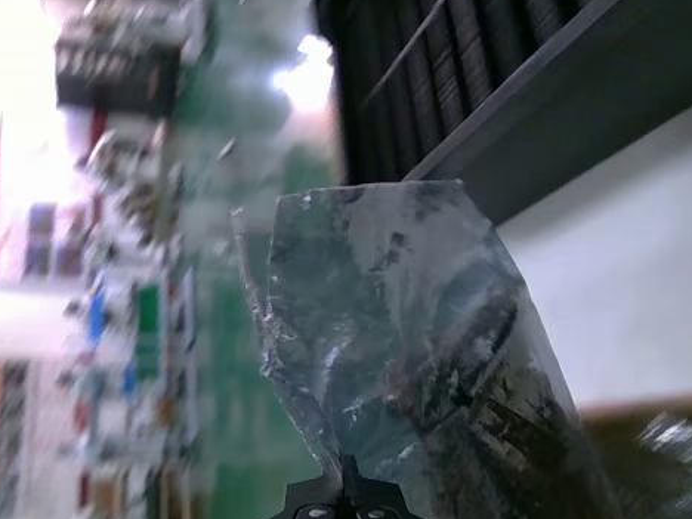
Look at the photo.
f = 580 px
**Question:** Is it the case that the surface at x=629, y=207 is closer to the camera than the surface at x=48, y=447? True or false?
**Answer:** true

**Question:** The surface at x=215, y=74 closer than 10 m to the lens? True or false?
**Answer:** true

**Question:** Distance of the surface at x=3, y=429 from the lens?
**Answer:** around 6.27 m

